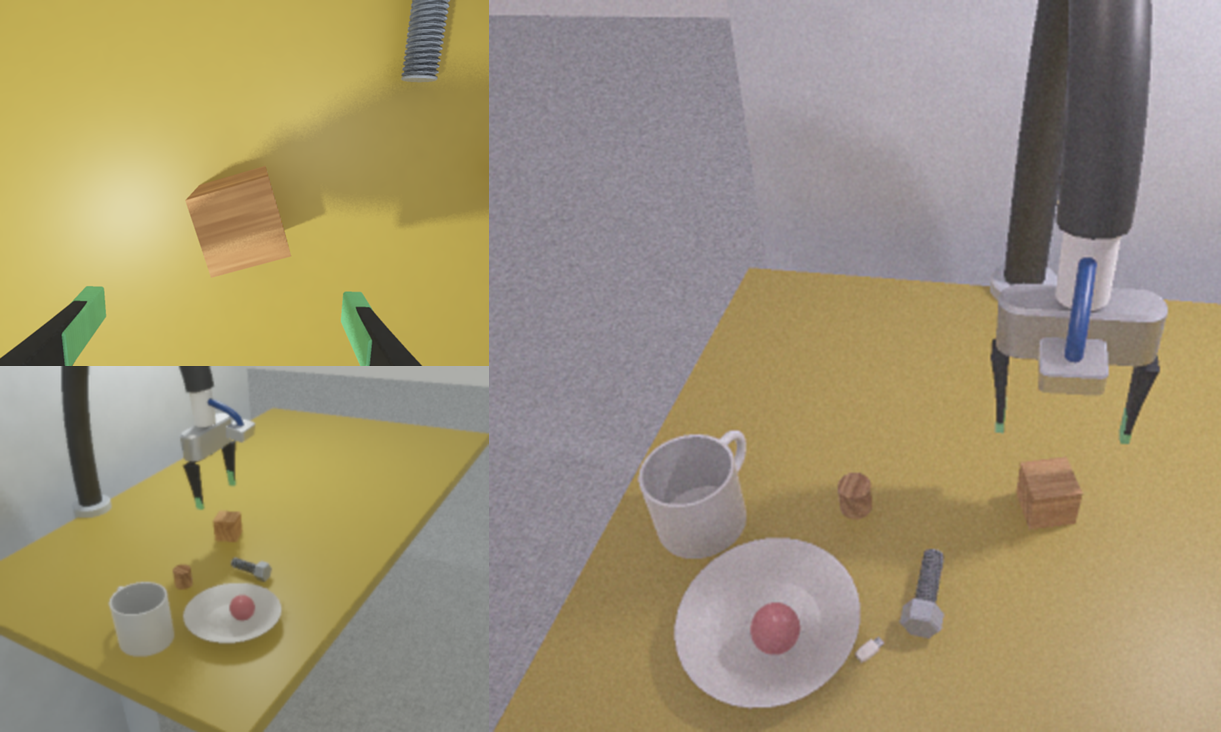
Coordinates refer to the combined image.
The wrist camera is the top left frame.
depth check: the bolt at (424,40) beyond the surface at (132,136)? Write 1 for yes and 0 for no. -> 0
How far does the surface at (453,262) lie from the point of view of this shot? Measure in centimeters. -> About 23.5 cm
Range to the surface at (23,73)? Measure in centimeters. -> About 22.3 cm
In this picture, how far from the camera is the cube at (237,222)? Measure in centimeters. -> About 18.7 cm
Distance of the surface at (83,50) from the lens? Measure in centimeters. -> About 21.9 cm
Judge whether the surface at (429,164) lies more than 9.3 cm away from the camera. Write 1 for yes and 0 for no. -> 1
